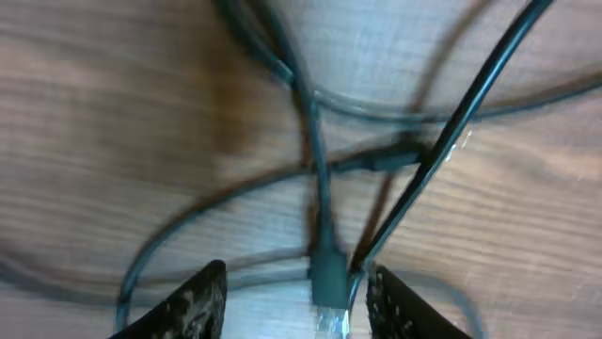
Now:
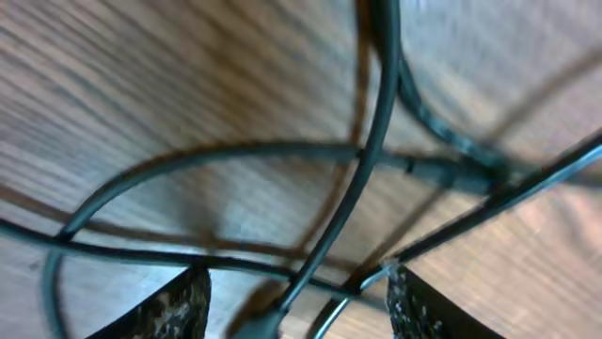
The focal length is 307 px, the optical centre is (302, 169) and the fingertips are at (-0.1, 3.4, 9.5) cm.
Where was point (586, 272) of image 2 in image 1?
[577, 200]
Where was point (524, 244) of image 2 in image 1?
[492, 198]
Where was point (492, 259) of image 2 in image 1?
[469, 219]
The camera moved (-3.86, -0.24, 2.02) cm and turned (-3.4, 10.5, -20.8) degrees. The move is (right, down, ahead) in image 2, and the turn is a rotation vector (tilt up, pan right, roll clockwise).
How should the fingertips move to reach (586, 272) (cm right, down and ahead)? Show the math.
In image 1: (577, 200)
Lens distortion: small
Without the rotation = (577, 200) rotated by (3.4, -10.5, 20.8) degrees = (467, 253)
Disparity in x = 467 - 586 = -119 px
Pixels from centre = 467 - 302 = 165 px
Depth = (focal length × move right - pixels from centre × move ahead) / disparity = (307 × (-3.86) - 165 × 2.02) / (-119) = (-1185.02 - 333.3) / (-119) = -1518.32 / (-119) = 12.8 cm
Right of the camera ≈ 12.0 cm
Down from the camera ≈ 4.3 cm
From the fingertips = (right, down, depth) - fingertips = (12.0, 4.3, 12.8) - (-0.1, 3.4, 9.5) = (12.1, 0.9, 3.3) cm
Between the fingers? no
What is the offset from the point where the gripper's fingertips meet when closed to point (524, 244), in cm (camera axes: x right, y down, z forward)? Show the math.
In image 1: (492, 198)
Lens distortion: small
Without the rotation = (492, 198) rotated by (3.4, -10.5, 20.8) degrees = (404, 228)
Disparity in x = 404 - 524 = -120 px
Pixels from centre = 404 - 302 = 102 px
Depth = (focal length × move right - pixels from centre × move ahead) / disparity = (307 × (-3.86) - 102 × 2.02) / (-120) = (-1185.02 - 206.04) / (-120) = -1391.06 / (-120) = 11.6 cm
Right of the camera = (x - centre x) × depth / focal length = (524 - 302) × 11.6 / 307 = 8.4 cm
Down from the camera = (y - centre y) × depth / focal length = (244 - 169) × 11.6 / 307 = 2.8 cm
From the fingertips = (right, down, depth) - fingertips = (8.4, 2.8, 11.6) - (-0.1, 3.4, 9.5) = (8.5, -0.6, 2.1) cm
Between the fingers? no
